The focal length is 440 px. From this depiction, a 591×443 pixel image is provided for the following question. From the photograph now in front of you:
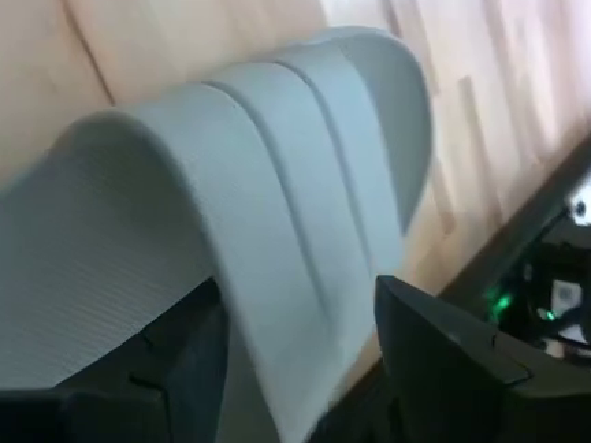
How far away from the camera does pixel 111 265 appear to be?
0.128 m

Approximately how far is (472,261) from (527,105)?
0.107 meters

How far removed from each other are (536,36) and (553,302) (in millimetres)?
164

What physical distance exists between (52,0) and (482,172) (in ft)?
0.744

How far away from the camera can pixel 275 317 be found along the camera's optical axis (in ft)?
0.343

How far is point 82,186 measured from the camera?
0.398 feet

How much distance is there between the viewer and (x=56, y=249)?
12.2 cm

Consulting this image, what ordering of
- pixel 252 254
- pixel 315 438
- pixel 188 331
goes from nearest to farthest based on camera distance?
pixel 188 331 < pixel 252 254 < pixel 315 438

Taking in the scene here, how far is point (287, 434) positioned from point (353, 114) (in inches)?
3.40

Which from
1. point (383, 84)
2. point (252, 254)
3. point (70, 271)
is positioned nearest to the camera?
point (252, 254)

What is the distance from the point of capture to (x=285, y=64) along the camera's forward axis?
0.388 ft

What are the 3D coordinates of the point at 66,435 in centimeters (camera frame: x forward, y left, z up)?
(3.6, 1.9, -1.8)

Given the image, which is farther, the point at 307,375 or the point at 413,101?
the point at 413,101

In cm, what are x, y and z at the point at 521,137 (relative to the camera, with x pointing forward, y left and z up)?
(28.3, -14.0, 5.2)

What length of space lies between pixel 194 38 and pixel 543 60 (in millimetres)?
244

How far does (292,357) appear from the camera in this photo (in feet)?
0.362

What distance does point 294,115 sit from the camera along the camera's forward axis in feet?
0.359

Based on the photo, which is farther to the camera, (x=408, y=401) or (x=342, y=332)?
(x=342, y=332)

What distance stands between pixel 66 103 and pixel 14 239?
0.041 metres

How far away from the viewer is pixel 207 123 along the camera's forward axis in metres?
0.094

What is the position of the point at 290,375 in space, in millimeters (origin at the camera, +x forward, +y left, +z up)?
(111, 1, -38)

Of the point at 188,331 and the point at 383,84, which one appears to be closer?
the point at 188,331

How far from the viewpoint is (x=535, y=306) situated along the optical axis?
0.254 meters
